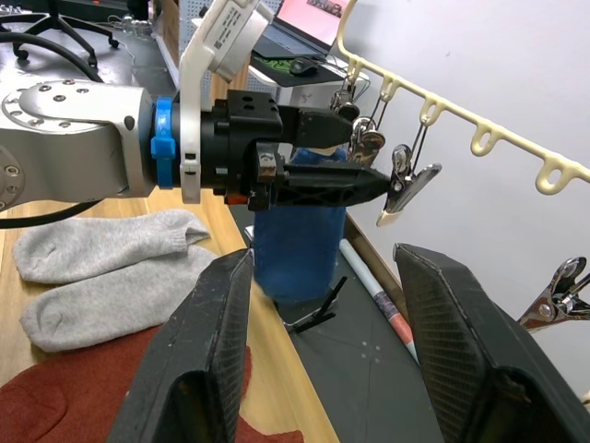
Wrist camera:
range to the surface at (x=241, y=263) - 9.0 cm
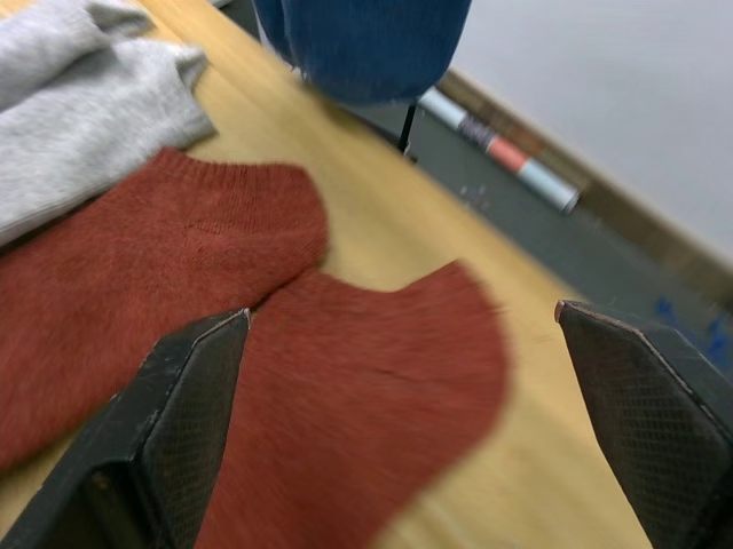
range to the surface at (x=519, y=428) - 15.8 cm
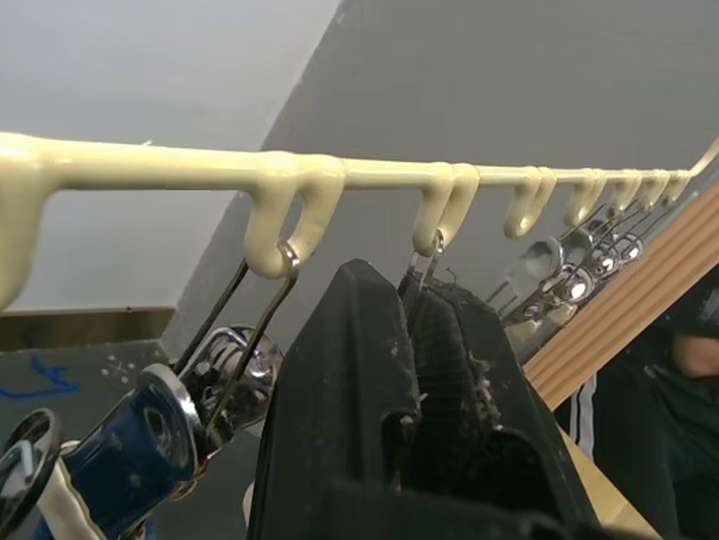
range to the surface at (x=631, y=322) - 48.7 cm
